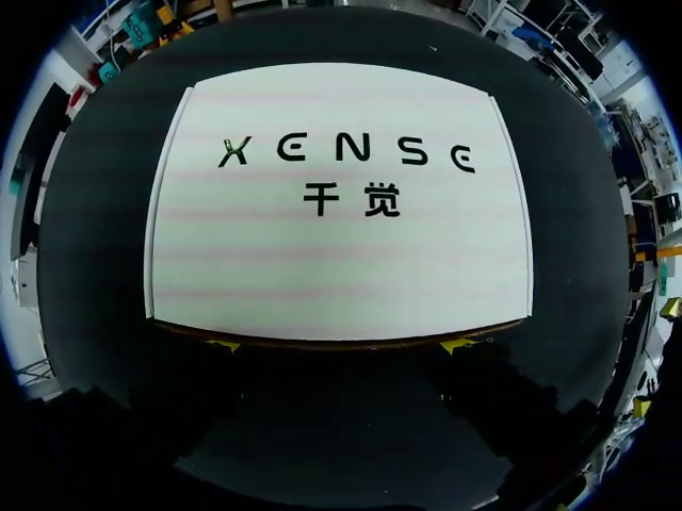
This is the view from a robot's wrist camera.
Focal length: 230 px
The distance from the camera to point (296,299) is 7.7 centimeters.
Point (401,210) sits 8.3 centimeters from the camera.
Point (168,198) has a depth from the camera of 7.9 centimeters.
Relative to the camera, point (419,226) sits at a depth of 8.2 centimeters.
